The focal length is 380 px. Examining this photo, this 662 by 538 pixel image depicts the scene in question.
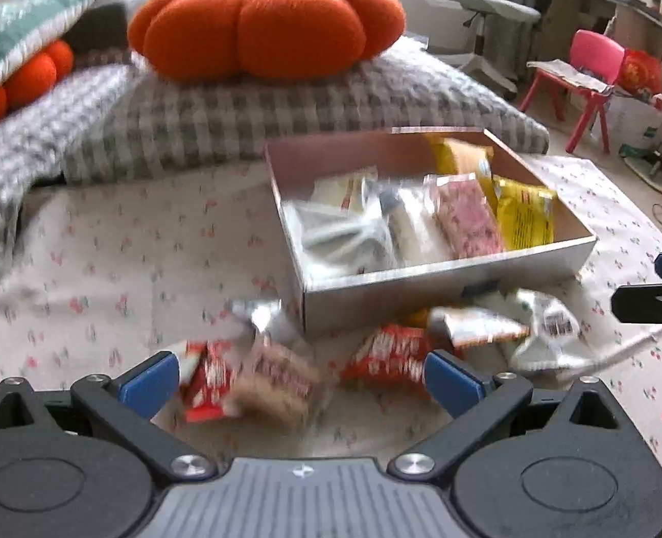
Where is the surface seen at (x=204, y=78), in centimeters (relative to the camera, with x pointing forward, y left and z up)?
(37.3, 14.0, 21.5)

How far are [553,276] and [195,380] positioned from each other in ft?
0.91

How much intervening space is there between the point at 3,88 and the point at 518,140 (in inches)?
31.06

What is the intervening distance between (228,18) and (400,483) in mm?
413

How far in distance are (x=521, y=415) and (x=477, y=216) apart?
8.43 inches

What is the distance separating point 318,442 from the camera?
0.20 meters

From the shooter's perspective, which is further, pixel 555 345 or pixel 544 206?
pixel 544 206

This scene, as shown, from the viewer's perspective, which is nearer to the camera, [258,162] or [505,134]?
[258,162]

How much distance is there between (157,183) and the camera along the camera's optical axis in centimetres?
36.7

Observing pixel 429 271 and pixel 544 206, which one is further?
pixel 544 206

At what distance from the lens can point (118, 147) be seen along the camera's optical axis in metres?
0.34

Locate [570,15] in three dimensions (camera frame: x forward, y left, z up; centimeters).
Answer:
(151.5, -144.3, 145.9)

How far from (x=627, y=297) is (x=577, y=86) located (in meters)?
1.44

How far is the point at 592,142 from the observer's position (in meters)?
1.34

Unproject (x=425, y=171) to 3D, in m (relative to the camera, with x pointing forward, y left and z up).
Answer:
(0.395, -0.103, 0.105)

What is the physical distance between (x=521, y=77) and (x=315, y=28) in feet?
6.53

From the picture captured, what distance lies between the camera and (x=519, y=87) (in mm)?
1665

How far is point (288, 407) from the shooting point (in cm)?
18.8

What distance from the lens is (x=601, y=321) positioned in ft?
0.84

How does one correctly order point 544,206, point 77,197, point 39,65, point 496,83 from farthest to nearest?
point 496,83 → point 39,65 → point 77,197 → point 544,206

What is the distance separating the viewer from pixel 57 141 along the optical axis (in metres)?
0.38

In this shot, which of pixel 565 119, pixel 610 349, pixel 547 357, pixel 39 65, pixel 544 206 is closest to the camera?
pixel 547 357

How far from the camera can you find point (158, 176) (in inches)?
14.61
